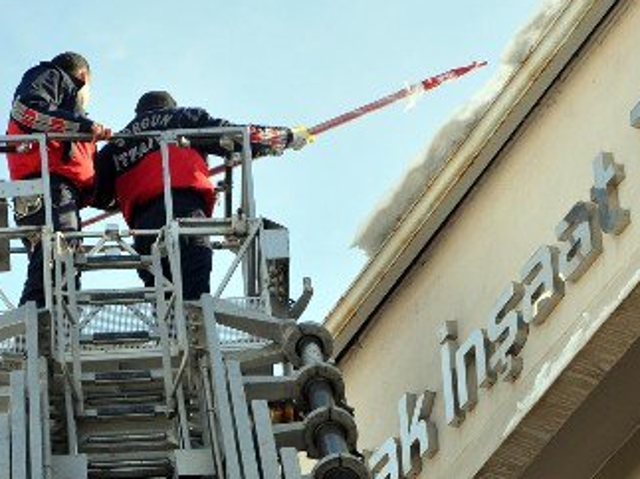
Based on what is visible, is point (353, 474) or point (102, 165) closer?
point (353, 474)

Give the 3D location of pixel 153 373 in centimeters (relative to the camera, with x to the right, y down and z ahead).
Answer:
(-90, 73, 1568)

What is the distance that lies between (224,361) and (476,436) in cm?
630

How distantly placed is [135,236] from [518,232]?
3.83m

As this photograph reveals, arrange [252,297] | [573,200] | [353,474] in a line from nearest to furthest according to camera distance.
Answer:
[353,474], [252,297], [573,200]

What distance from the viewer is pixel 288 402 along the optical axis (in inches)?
601

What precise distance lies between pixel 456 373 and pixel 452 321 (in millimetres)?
548

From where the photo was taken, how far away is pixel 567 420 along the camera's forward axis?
65.6ft

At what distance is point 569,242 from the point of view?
20.0 meters

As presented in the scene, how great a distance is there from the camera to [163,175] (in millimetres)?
17941

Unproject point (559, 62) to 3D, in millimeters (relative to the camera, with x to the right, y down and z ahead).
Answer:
(1705, -1261, 20499)

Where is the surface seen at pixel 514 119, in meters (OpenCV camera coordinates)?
(1.41, -0.87, 21.01)

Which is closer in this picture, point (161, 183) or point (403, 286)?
point (161, 183)

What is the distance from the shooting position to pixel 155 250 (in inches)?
656

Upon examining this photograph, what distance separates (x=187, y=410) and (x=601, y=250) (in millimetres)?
5236

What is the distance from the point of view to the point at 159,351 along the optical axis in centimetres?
1575

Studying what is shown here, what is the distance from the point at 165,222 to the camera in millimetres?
17846

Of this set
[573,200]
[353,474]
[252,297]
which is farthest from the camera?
[573,200]

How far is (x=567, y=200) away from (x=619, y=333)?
4.35ft

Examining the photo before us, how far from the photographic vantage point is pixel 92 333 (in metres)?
16.4

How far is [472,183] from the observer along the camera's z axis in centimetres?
2154

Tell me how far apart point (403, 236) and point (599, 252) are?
281 centimetres

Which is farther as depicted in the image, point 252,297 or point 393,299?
point 393,299
